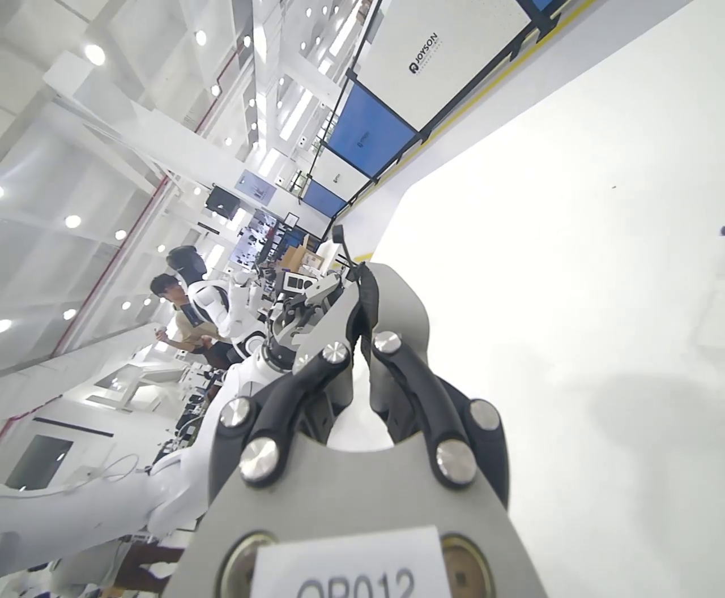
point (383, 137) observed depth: 3.3 metres
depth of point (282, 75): 5.1 metres
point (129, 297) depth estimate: 5.5 metres
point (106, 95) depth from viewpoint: 3.0 metres
